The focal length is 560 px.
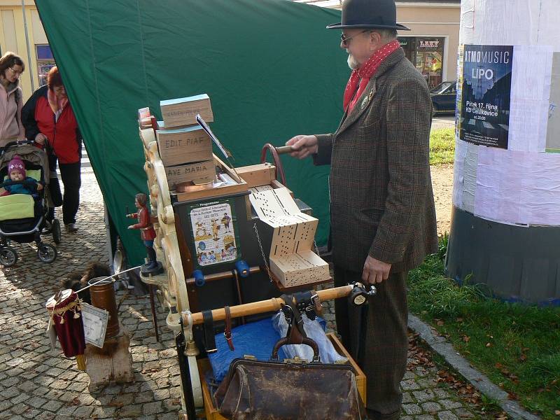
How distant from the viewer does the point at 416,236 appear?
2.81 metres

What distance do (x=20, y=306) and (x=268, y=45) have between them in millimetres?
3332

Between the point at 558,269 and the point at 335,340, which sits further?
the point at 558,269

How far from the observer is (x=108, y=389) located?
3.81m

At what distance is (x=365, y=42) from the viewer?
2707 millimetres

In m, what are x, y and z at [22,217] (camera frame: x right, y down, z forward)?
(-2.65, 0.08, 5.79)

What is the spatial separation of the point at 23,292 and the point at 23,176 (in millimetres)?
1291

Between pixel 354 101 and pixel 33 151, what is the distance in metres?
4.52

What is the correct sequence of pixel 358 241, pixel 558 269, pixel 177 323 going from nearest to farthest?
pixel 177 323 → pixel 358 241 → pixel 558 269

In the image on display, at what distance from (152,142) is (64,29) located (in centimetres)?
230

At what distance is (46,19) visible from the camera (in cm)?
446

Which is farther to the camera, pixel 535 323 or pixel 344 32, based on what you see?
pixel 535 323

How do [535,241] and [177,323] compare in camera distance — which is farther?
[535,241]

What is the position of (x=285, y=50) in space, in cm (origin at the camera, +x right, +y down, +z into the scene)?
(5, -153, 538)

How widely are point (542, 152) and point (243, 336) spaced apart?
288cm

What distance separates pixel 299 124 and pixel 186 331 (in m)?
3.73

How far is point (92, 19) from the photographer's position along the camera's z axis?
181 inches

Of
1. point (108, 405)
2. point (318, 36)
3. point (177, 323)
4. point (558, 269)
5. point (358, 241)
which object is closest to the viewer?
point (177, 323)

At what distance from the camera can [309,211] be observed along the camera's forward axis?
3.01m

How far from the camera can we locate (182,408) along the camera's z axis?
10.3 feet

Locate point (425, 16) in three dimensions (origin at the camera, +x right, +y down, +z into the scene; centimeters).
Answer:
(678, -903, 2630)

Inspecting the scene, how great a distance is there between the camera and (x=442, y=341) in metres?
4.21

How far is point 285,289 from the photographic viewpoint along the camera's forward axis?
252cm
